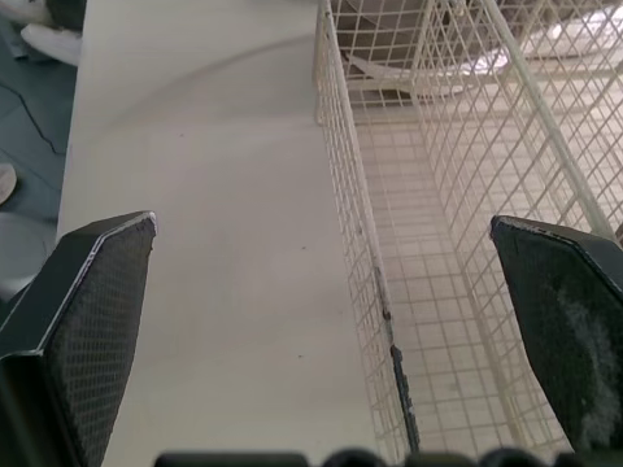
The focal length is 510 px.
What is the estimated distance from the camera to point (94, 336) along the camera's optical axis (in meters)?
0.07

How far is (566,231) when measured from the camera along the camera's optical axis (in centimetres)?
8.2

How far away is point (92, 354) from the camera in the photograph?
7.0cm

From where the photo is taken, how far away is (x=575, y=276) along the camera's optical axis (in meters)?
0.07

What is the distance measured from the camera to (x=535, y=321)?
8.6 centimetres

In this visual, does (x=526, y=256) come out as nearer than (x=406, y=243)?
Yes

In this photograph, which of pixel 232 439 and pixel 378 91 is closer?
pixel 232 439

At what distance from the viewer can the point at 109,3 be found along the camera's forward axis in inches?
16.76

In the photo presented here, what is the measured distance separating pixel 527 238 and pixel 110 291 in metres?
0.07

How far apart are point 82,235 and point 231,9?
0.40 m

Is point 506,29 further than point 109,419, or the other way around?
point 506,29

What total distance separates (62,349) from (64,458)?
0.052 feet

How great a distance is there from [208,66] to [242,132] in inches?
2.90

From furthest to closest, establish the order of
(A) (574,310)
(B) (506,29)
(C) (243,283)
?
1. (C) (243,283)
2. (B) (506,29)
3. (A) (574,310)

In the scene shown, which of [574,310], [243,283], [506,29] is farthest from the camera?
[243,283]

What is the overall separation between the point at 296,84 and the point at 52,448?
1.162 feet

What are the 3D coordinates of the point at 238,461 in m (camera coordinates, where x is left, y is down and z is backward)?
(0.007, 0.021, -0.048)

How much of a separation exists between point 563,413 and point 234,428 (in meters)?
0.22

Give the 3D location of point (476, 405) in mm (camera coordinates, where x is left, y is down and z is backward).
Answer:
(-88, 92, -278)

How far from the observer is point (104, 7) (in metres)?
0.42

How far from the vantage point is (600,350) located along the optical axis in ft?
0.23

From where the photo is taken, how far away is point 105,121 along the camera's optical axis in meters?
0.36

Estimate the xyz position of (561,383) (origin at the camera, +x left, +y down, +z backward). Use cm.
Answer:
(-3.8, 2.3, -7.8)
